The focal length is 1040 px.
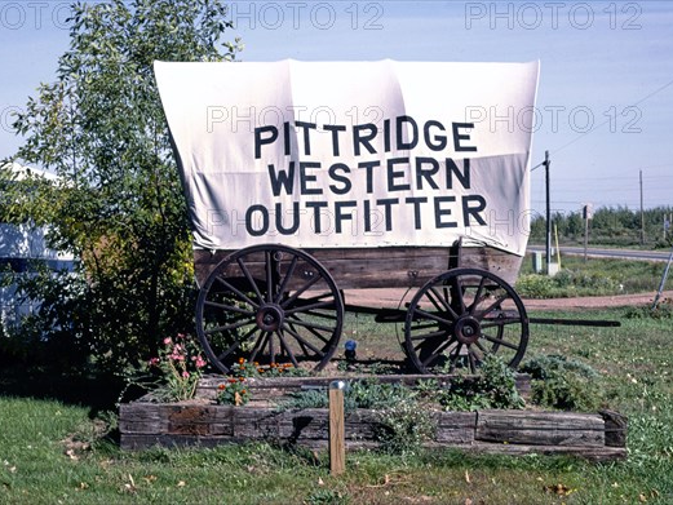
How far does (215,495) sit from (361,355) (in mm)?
6363

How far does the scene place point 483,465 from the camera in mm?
8043

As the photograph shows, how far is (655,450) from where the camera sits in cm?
851

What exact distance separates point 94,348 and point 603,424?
230 inches

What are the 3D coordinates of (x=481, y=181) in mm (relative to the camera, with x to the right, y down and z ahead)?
(1396, -686, 10036)

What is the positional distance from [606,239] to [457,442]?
176 feet

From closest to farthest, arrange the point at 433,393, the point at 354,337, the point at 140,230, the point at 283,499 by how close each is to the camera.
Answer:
1. the point at 283,499
2. the point at 433,393
3. the point at 140,230
4. the point at 354,337

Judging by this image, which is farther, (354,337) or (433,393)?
(354,337)

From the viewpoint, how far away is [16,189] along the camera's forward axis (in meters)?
11.4

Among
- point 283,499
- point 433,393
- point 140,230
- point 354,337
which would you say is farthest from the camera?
point 354,337

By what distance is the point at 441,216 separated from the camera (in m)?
9.98

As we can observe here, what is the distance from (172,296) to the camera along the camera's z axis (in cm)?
1128

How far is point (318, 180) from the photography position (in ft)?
32.3

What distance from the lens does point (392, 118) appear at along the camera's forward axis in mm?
9947

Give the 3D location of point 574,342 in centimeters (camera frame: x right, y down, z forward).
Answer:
(350, 133, 1533)

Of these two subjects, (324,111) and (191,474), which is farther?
(324,111)

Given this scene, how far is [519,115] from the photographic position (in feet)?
33.2

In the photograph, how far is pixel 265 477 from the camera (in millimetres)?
7784

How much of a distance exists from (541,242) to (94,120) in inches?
2092

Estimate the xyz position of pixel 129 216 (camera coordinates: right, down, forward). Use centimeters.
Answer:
(-218, -38, 1095)

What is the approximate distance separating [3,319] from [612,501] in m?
8.11

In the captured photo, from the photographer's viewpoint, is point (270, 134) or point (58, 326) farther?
point (58, 326)

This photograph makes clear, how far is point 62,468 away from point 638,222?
2417 inches
